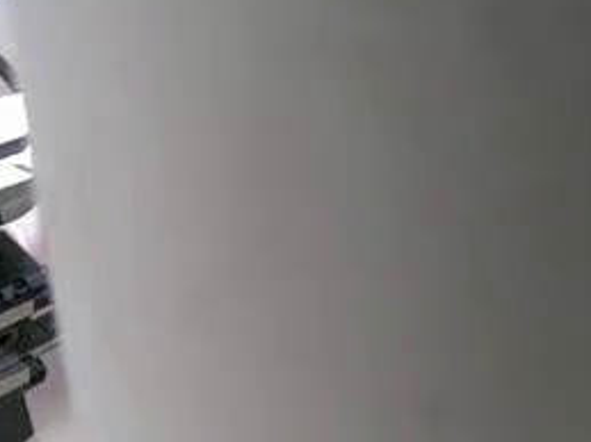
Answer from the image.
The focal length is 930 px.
> Checking: how far is the leg at (x=496, y=338) from my camera right now? Use a full sentence.
Relative to the camera, the leg at (x=496, y=338) sits at a depth of 0.049 metres.
> how far apart the spot at pixel (x=386, y=349) and the leg at (x=496, y=338)
Use a full sentence.
The 3D distance between the spot at pixel (x=386, y=349) and the leg at (x=496, y=338) comes to 0.006 metres.
> what depth is the spot at pixel (x=386, y=349) at
Use a full sentence.
From where the picture was taken, the spot at pixel (x=386, y=349) is about 0.050 metres away.
> Tell me how far into the scene the spot at pixel (x=172, y=356) sits, measured from the camera. Use a full sentence.
Measured from the camera, the spot at pixel (x=172, y=356) is 0.055 metres away.
> Can you tell how far the spot at pixel (x=60, y=292) is from the camera? Use a full sentence.
The spot at pixel (x=60, y=292) lies at roughly 0.061 metres from the camera.
> How far does the spot at pixel (x=402, y=244) lie from the point of view of this shot? Use a full sentence.
From where the picture was taken, the spot at pixel (x=402, y=244) is about 0.049 metres away.
